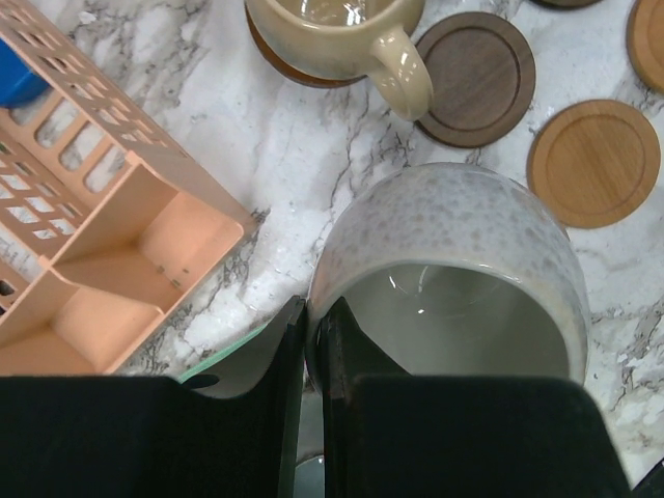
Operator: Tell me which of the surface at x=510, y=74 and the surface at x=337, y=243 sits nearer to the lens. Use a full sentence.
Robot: Comparing the surface at x=510, y=74 with the surface at x=337, y=243, the nearer to the camera is the surface at x=337, y=243.
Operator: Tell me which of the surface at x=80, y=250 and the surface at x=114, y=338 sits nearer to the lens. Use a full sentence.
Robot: Comparing the surface at x=80, y=250 with the surface at x=114, y=338, the nearer to the camera is the surface at x=80, y=250.
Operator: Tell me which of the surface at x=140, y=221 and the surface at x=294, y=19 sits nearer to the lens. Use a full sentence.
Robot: Comparing the surface at x=140, y=221 with the surface at x=294, y=19, the nearer to the camera is the surface at x=294, y=19.
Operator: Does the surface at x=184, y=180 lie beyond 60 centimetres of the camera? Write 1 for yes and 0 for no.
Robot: 0
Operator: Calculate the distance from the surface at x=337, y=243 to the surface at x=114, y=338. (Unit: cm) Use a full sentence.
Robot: A straight line from the surface at x=337, y=243 to the surface at x=114, y=338 would be 24.6 centimetres long.
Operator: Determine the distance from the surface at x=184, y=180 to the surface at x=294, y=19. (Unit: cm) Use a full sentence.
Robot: The distance of the surface at x=184, y=180 from the surface at x=294, y=19 is about 11.1 centimetres.
